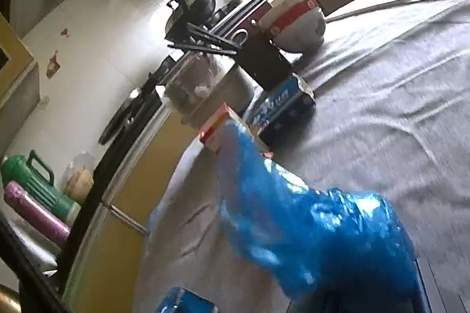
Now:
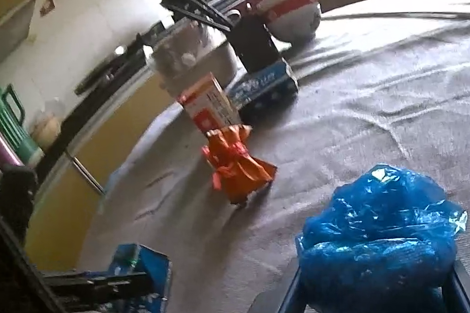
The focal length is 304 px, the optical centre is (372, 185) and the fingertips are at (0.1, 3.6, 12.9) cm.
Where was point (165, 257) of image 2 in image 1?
[208, 302]
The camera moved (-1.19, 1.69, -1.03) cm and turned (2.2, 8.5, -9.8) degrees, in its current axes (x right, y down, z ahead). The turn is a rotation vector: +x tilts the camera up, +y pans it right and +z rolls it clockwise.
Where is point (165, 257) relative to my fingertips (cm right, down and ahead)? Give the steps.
Same point in image 1: (208, 302)
Lens distortion: too large to triangulate
Depth by eye ~ 22.0 cm
Right of the camera ~ -18.6 cm
Down from the camera ~ 6.5 cm
Offset = (right, down, depth) - fingertips = (-18.6, 6.5, 22.0) - (0.1, 3.6, 12.9) = (-18.7, 2.9, 9.1) cm
Between the fingers? no
